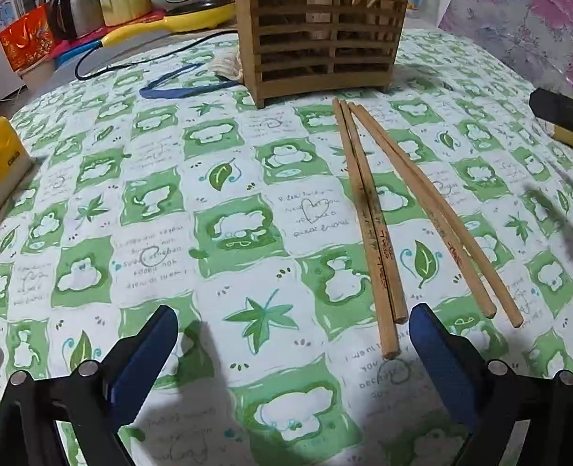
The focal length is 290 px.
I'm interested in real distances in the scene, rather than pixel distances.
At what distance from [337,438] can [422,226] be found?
0.412ft

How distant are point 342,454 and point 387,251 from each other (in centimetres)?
10.4

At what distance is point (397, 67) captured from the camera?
11.75 inches

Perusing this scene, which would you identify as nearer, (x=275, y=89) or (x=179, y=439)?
(x=179, y=439)

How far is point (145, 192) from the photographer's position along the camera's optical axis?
17.3 centimetres

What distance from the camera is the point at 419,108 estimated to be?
9.54 inches

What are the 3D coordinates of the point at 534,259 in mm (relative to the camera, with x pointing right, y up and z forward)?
(171, -19, 144)

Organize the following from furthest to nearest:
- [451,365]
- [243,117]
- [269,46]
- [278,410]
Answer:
1. [243,117]
2. [269,46]
3. [278,410]
4. [451,365]

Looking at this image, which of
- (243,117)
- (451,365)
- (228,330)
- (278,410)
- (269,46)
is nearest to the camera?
(451,365)

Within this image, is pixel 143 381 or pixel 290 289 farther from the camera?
pixel 290 289

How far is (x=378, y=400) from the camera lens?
0.343 feet

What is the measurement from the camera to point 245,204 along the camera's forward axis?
16.8 cm

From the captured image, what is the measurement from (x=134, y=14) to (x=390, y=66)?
0.791 m

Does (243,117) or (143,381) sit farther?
(243,117)

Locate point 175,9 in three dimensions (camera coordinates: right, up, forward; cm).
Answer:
(-24.7, 48.6, 45.4)

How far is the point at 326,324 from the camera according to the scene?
12.7 centimetres

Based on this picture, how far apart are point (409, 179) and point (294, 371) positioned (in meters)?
0.141

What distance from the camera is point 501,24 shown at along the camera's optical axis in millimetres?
405

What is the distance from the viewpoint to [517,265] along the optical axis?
5.61 inches

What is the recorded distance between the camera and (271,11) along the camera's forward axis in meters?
0.170

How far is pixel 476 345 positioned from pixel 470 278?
0.039 metres

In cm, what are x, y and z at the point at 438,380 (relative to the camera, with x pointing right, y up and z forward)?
(5.2, -5.2, 8.0)

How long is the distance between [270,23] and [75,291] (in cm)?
22.8
